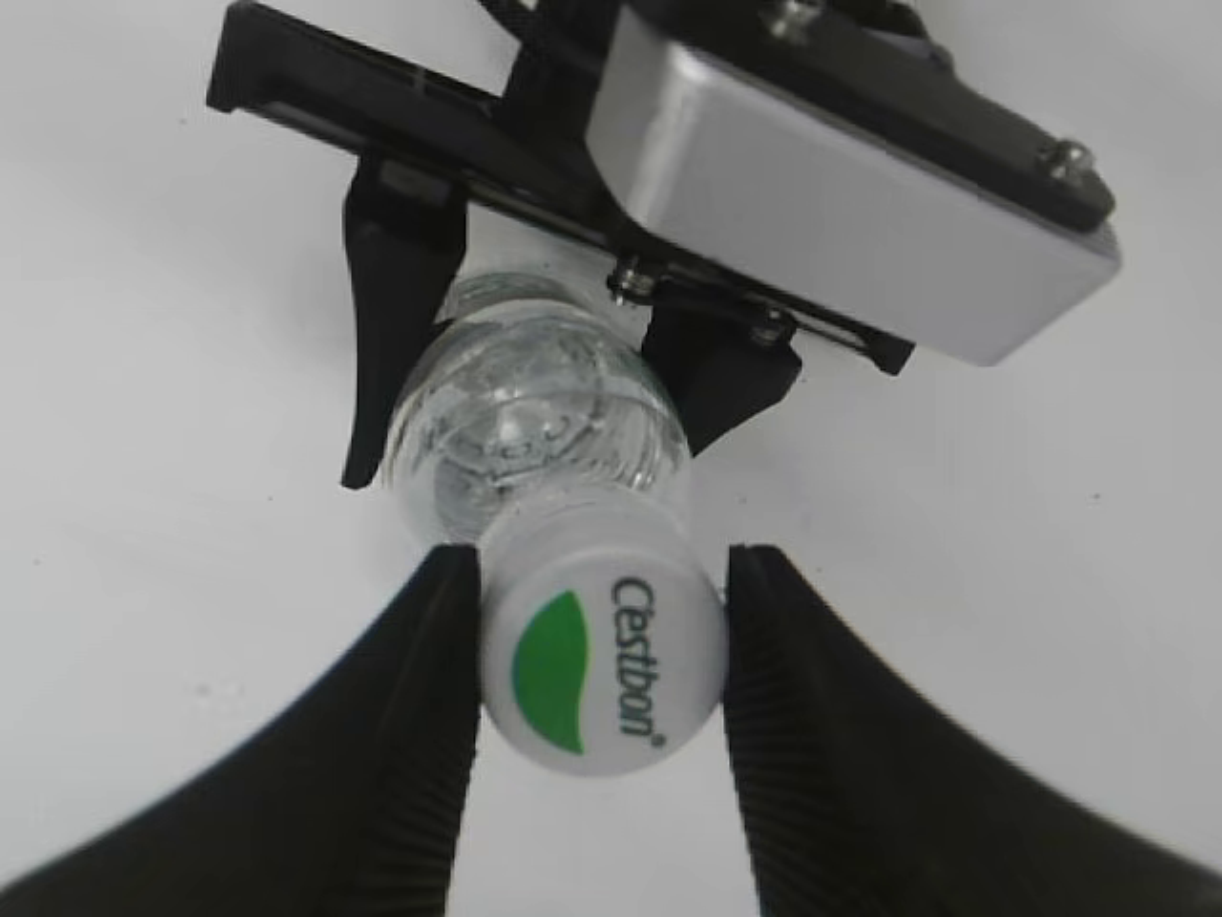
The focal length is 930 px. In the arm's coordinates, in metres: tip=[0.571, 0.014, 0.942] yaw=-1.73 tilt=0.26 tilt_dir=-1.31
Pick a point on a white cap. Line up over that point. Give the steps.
White cap: at (598, 652)
Where the gripper would land: (607, 620)
Error right in the picture ≈ -0.003 m
Error up in the picture ≈ 0.002 m
Picture right, in the arm's axes = (cos(yaw), sin(yaw)) = (cos(-1.73), sin(-1.73)) = (-0.159, -0.987)
Picture up, in the arm's axes = (-sin(yaw), cos(yaw)) = (0.987, -0.159)
Move = error right * picture right + error up * picture up = -0.003 * (-0.159, -0.987) + 0.002 * (0.987, -0.159) = (0.002, 0.003) m
Goal = tip + move = (0.571, 0.014) + (0.002, 0.003) = (0.573, 0.017) m
Length of the move = sqrt(0.002^2 + 0.003^2) = 0.004 m
Already lined up (within 0.02 m)? 0.004 < 0.02, so yes
